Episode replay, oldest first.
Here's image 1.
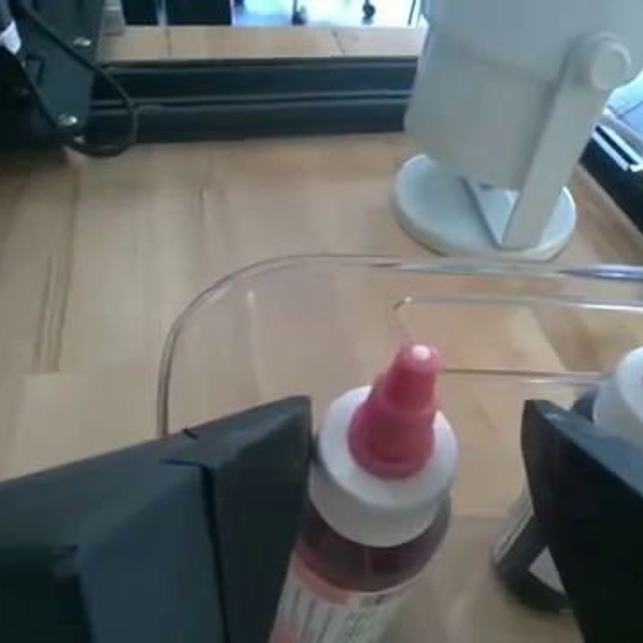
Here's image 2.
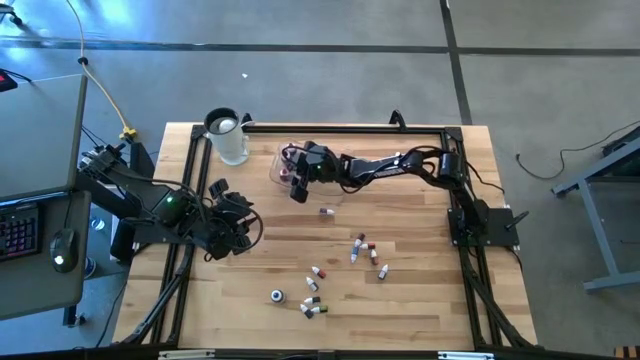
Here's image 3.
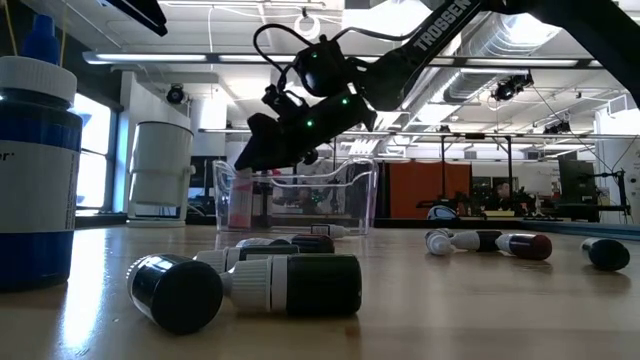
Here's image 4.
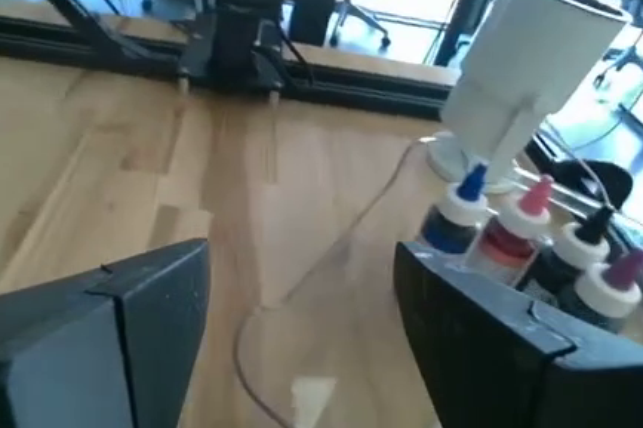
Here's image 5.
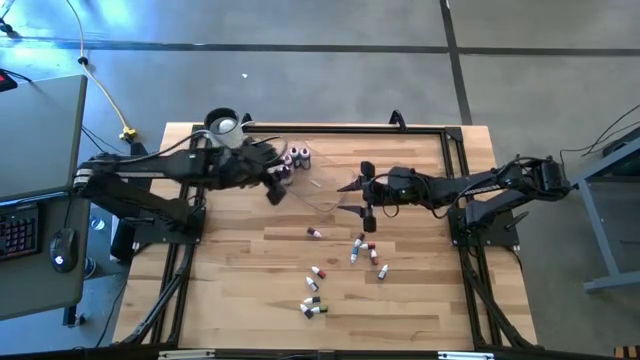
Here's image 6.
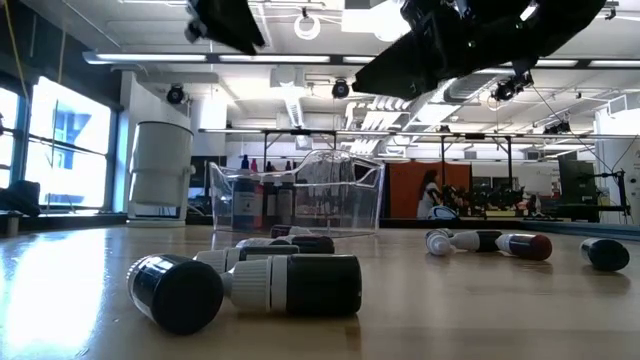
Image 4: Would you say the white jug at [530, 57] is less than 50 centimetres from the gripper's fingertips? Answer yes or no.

yes

